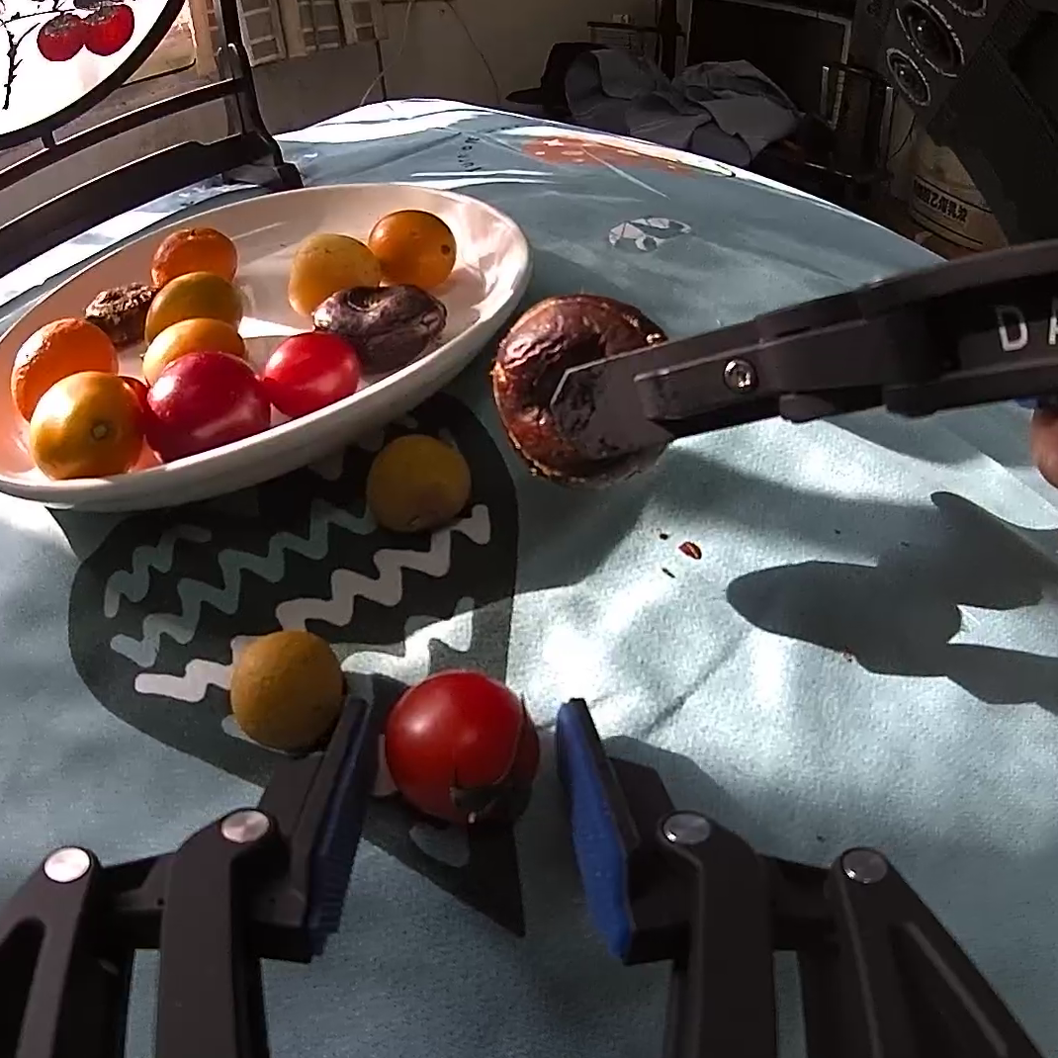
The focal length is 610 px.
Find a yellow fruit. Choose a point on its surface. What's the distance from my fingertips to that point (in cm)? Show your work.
Where the fingertips would meet: pixel (463, 717), depth ≈ 13.1 cm
Yellow fruit: pixel (417, 482), depth ≈ 16.1 cm
Forward = object depth - fingertip depth = 16.1 - 13.1 = 3.0 cm
Right of the fingertips ≈ -1.2 cm
Down from the fingertips ≈ -5.5 cm
Straight-line distance = √(forward² + right² + down²) = √(3.0² + (-1.2)² + (-5.5)²) = 6.4 cm
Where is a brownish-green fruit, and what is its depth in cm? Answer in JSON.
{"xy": [286, 690], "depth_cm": 12.2}
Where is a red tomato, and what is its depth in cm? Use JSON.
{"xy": [459, 744], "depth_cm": 10.4}
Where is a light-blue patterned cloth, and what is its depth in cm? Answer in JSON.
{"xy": [760, 544], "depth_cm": 16.1}
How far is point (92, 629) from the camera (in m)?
0.157
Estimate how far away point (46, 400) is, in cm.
14.3
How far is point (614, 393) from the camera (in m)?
0.110
